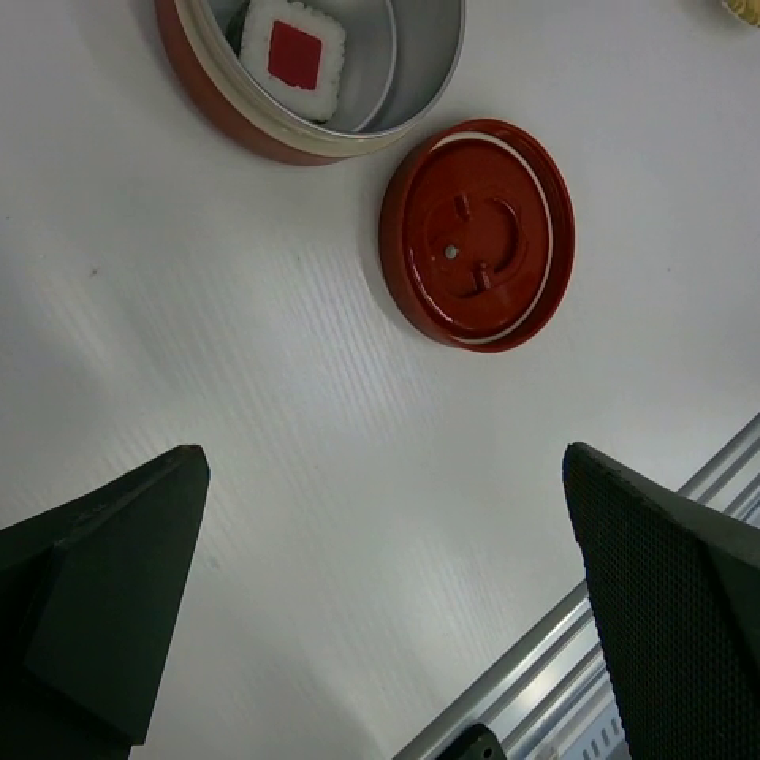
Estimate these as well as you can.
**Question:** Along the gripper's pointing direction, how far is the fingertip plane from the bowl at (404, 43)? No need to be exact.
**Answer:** 0.22 meters.

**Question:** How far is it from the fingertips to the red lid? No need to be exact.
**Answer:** 0.21 meters.

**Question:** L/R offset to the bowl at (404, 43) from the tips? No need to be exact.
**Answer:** Right by 0.01 meters.

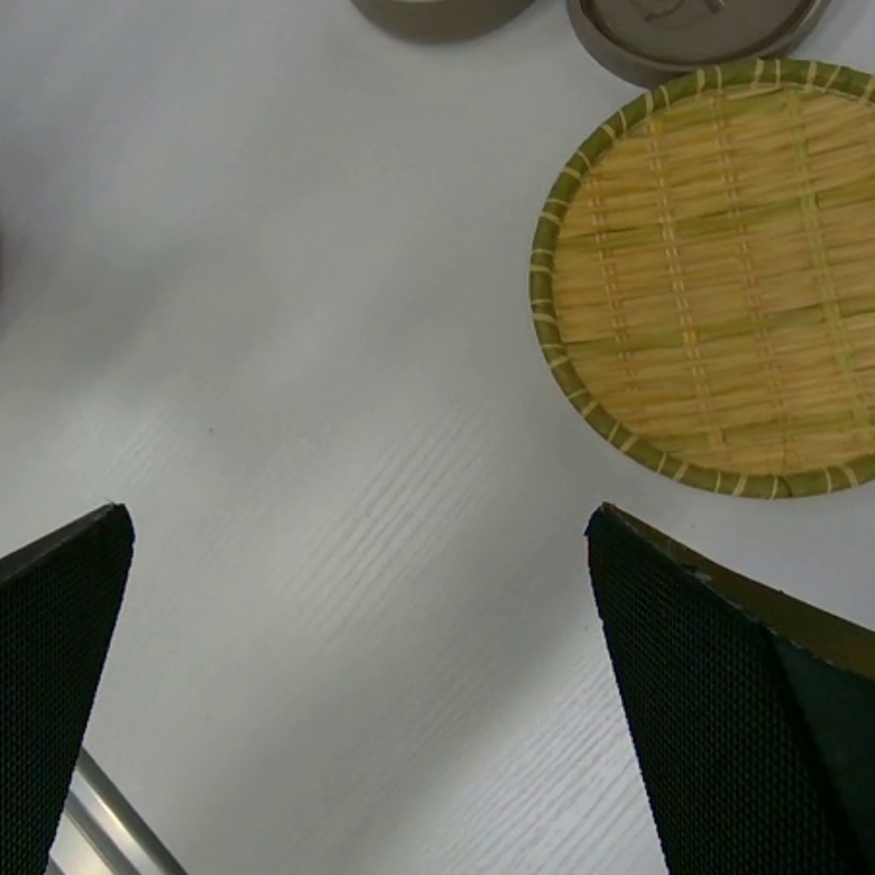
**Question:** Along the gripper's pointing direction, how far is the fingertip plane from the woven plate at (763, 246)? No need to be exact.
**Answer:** 0.17 meters.

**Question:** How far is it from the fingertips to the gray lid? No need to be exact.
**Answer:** 0.30 meters.

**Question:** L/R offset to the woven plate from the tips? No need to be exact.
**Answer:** Right by 0.16 meters.

